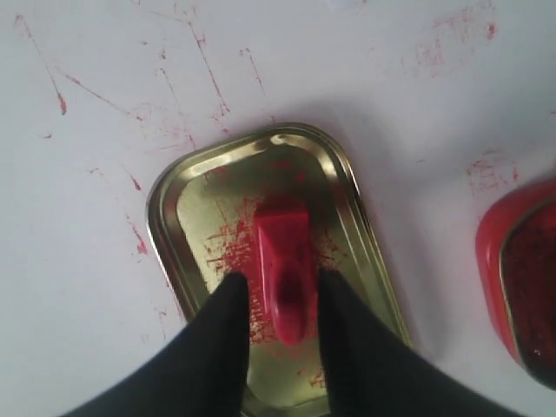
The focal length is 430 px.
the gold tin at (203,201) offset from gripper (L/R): left: 0.032 m
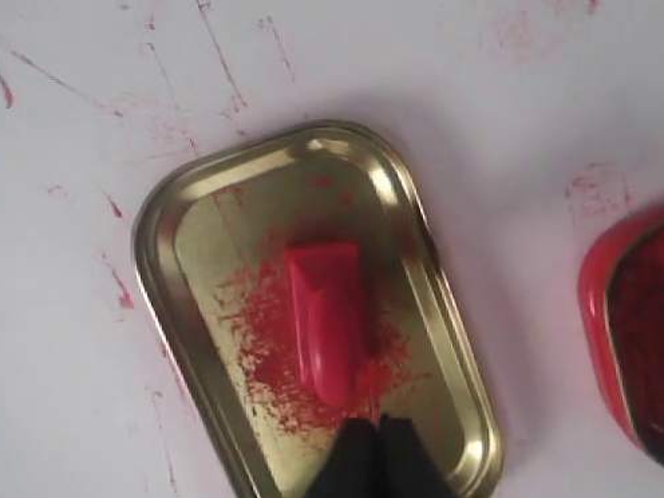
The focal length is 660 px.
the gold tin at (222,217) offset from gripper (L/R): left: 0.045 m
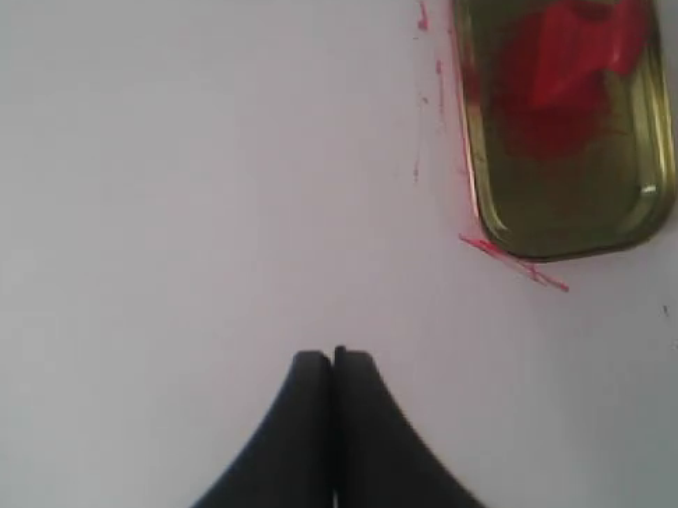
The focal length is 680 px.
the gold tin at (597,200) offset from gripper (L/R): right: 0.113 m
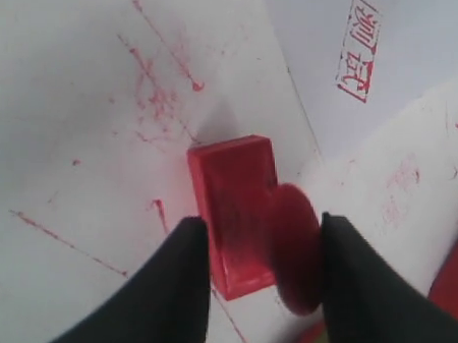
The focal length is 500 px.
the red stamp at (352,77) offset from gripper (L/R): right: 0.037 m
